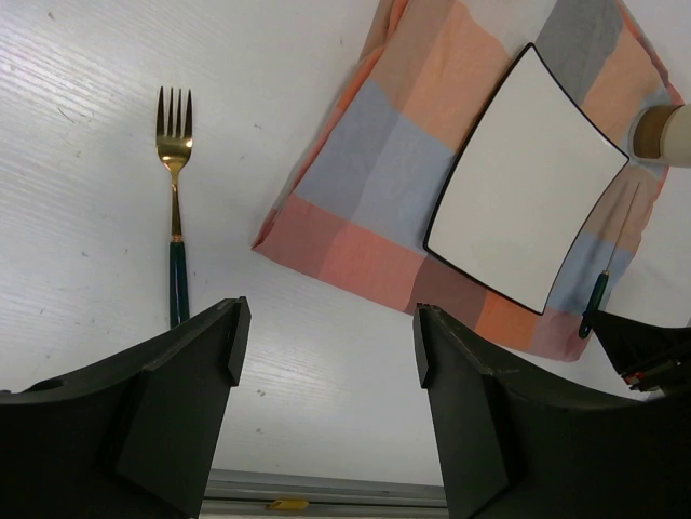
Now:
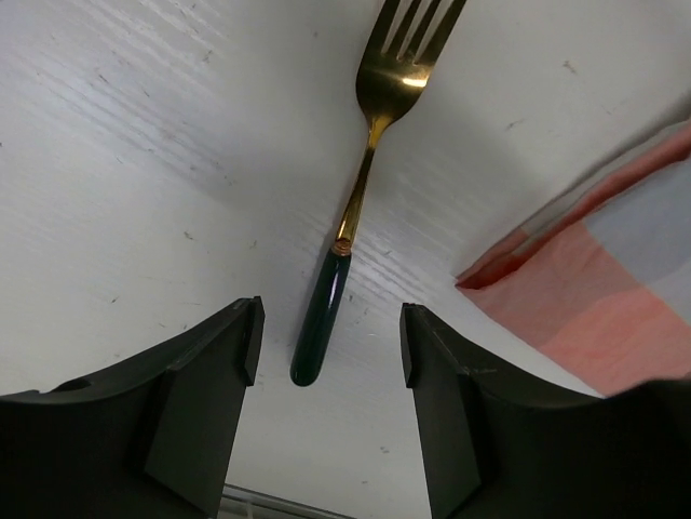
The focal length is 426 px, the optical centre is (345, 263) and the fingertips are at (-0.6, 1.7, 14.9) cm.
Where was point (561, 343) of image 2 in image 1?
[329, 271]
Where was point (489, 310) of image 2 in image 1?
[276, 259]
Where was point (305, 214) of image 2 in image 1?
[150, 225]
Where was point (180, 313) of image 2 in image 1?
[88, 310]
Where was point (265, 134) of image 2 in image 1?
[116, 186]
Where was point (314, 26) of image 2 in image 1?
[128, 131]
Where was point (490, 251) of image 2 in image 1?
[263, 224]
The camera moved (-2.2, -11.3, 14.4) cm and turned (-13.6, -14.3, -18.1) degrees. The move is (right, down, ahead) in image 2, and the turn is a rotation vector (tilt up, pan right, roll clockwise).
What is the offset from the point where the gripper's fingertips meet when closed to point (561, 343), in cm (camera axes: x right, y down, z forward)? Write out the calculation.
In image 1: (329, 271)
Lens distortion: small
Corrected for the turn = (329, 271) rotated by (13.6, 14.3, 18.1) degrees = (451, 180)
Disparity in y = 180 − 343 = -163 px
Pixels from centre = 180 − 263 = -83 px
Depth = (focal length × move down − pixels from centre × move ahead) ÷ disparity = (426 × (-11.3) − (-83) × 14.4) ÷ (-163) = (-4813.8 − (-1195.2)) ÷ (-163) = -3618.6 ÷ (-163) = 22.2 cm
Right of the camera ≈ 11.5 cm
Down from the camera ≈ 4.2 cm
From the fingertips = (right, down, depth) − fingertips = (11.5, 4.2, 22.2) − (-0.6, 1.7, 14.9) = (12.1, 2.5, 7.3) cm
Between the fingers? no
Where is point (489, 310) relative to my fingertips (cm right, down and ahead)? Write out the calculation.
In image 1: (276, 259)
Lens distortion: small
Corrected for the turn = (276, 259) rotated by (13.6, 14.3, 18.1) degrees = (402, 152)
Disparity in y = 152 − 310 = -158 px
Pixels from centre = 152 − 263 = -111 px
Depth = (focal length × move down − pixels from centre × move ahead) ÷ disparity = (426 × (-11.3) − (-111) × 14.4) ÷ (-158) = (-4813.8 − (-1598.4)) ÷ (-158) = -3215.4 ÷ (-158) = 20.4 cm
Right of the camera = (x − centre x) × depth ÷ focal length = (489 − 345) × 20.4 ÷ 426 = 6.9 cm
Down from the camera = (y − centre y) × depth ÷ focal length = (310 − 263) × 20.4 ÷ 426 = 2.3 cm
From the fingertips = (right, down, depth) − fingertips = (6.9, 2.3, 20.4) − (-0.6, 1.7, 14.9) = (7.5, 0.6, 5.5) cm
Between the fingers? no
